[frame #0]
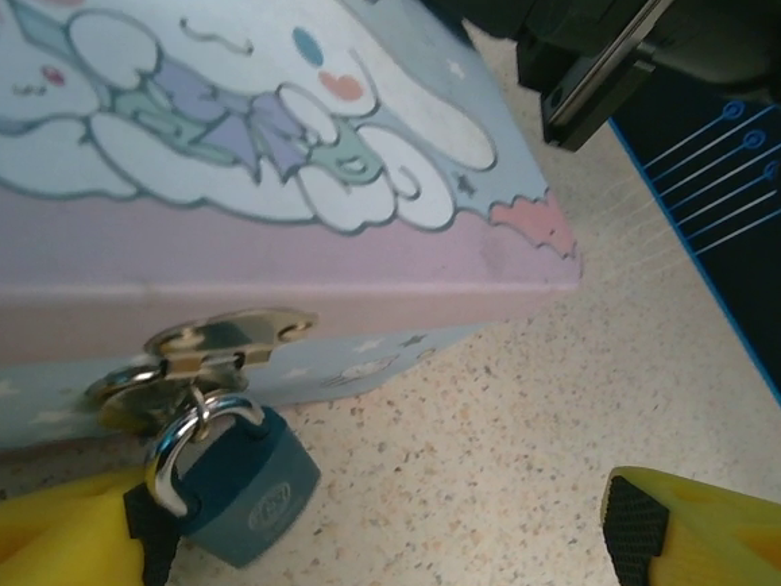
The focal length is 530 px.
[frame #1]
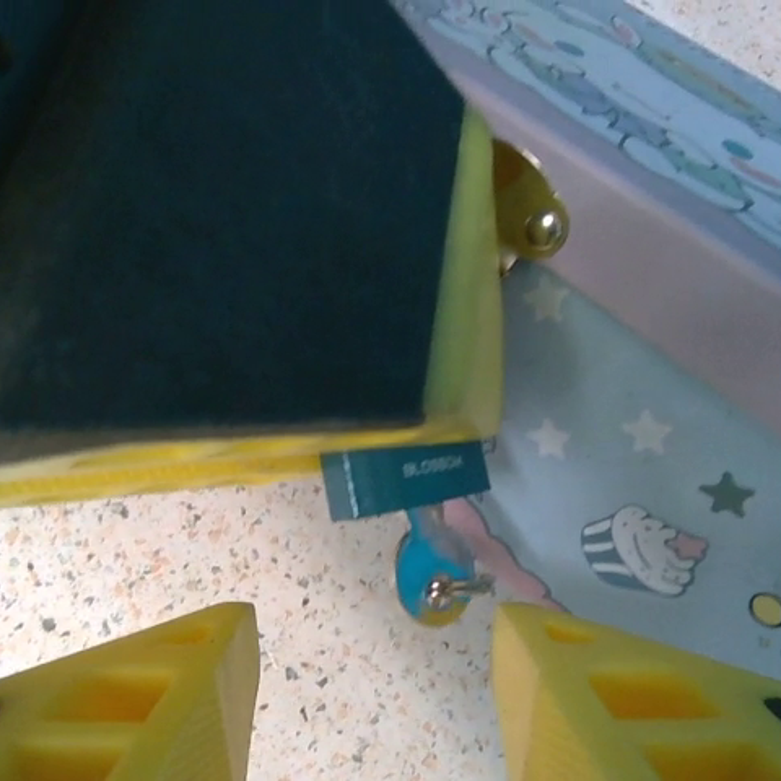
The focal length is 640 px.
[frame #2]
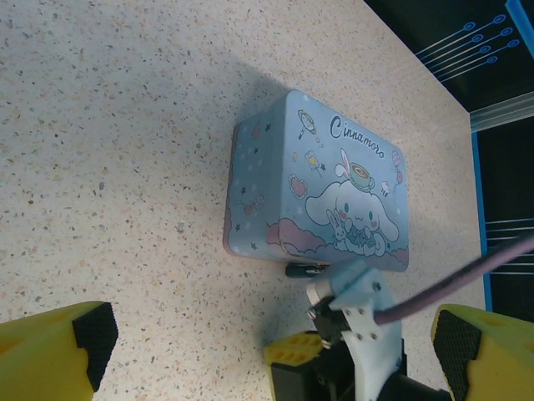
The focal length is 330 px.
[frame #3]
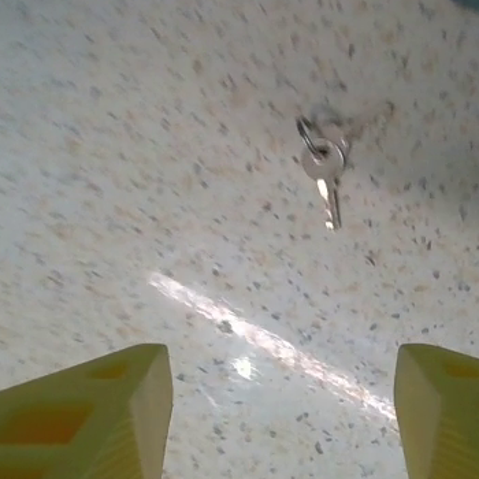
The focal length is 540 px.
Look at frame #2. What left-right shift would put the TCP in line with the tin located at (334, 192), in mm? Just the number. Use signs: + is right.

49

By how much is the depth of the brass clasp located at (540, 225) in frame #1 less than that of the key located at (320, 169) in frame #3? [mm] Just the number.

96

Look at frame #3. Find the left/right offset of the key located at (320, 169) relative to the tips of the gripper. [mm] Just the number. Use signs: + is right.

14

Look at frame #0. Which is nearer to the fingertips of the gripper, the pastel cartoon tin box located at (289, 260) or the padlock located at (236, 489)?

padlock

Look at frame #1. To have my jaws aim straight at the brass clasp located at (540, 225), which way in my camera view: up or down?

up

